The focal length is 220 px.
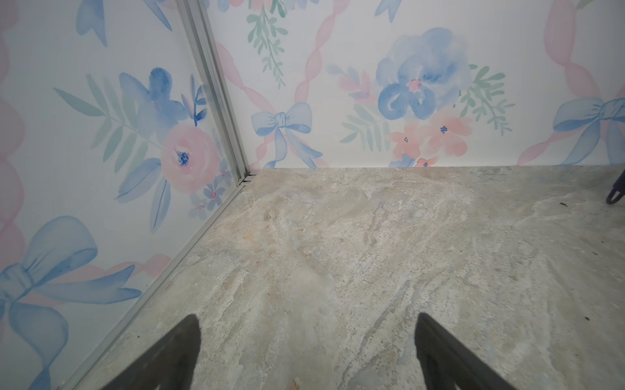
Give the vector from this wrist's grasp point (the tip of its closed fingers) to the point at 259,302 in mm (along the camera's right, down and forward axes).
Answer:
(-52, 55, 148)

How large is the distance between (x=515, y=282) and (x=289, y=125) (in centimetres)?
43.5

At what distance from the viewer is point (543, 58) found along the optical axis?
0.344 metres

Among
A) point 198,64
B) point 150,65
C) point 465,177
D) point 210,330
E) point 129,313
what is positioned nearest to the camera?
point 210,330

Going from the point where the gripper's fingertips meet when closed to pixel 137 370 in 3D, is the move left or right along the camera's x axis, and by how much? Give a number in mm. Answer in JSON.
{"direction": "left", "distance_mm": 50}

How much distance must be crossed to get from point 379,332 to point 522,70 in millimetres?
448

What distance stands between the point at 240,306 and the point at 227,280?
0.043 meters

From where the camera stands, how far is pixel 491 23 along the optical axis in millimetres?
337

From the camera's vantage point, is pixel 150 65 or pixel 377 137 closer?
pixel 150 65

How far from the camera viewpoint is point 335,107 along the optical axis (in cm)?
44.7

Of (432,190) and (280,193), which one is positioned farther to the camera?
(280,193)

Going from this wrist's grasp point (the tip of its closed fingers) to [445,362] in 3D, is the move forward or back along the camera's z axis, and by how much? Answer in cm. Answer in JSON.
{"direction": "back", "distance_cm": 2.1}

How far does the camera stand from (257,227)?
1.143ft

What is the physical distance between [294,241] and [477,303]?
0.212 m

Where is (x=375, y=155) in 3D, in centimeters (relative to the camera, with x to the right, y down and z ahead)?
(14.8, -9.0, 47.7)

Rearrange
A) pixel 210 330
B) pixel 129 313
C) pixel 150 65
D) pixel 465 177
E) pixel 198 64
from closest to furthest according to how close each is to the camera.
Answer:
pixel 210 330 → pixel 129 313 → pixel 150 65 → pixel 465 177 → pixel 198 64

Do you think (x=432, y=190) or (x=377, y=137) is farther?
(x=377, y=137)

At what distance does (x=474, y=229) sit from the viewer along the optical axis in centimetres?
28.7

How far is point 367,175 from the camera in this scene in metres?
0.435

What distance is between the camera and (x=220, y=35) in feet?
1.400

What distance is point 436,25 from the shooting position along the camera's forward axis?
35.3 cm

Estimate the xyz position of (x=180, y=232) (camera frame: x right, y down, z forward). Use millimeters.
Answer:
(-233, 56, 400)

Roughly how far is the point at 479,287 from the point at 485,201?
16.1 cm

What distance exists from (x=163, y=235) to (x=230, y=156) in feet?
0.741

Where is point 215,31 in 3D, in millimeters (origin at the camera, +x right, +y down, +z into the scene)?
(-178, -306, 425)

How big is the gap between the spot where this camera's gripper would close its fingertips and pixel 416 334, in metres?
0.048

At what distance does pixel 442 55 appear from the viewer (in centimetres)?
36.9
